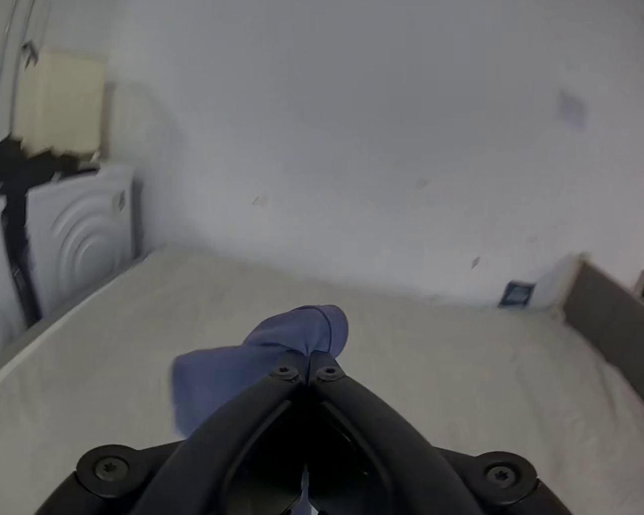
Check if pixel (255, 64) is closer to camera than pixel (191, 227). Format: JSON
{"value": true}
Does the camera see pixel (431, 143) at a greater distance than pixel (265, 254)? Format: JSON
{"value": false}
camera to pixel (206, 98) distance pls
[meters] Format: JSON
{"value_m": 1.012}
